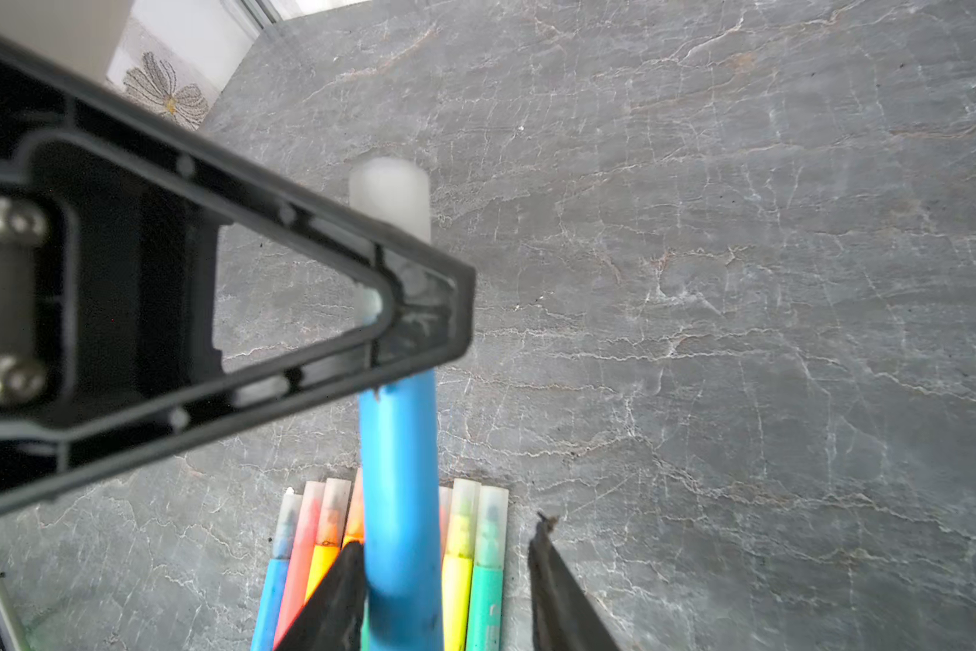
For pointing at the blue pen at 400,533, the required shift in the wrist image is up.
